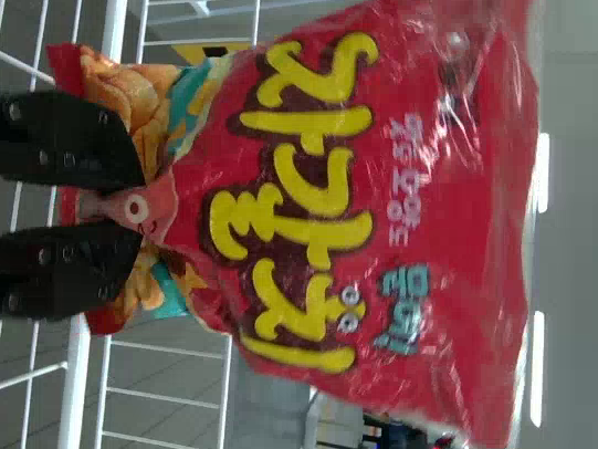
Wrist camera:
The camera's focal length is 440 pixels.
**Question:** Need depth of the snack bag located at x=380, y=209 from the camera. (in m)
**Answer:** 0.134 meters

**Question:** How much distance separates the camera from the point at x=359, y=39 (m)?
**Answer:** 0.131 meters

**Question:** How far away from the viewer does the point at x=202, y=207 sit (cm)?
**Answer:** 14.2 centimeters

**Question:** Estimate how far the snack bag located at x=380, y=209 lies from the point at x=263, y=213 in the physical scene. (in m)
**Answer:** 0.037 meters

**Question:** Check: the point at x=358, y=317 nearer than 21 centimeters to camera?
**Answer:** Yes

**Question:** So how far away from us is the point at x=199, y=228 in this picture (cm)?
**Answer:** 14.3 centimeters

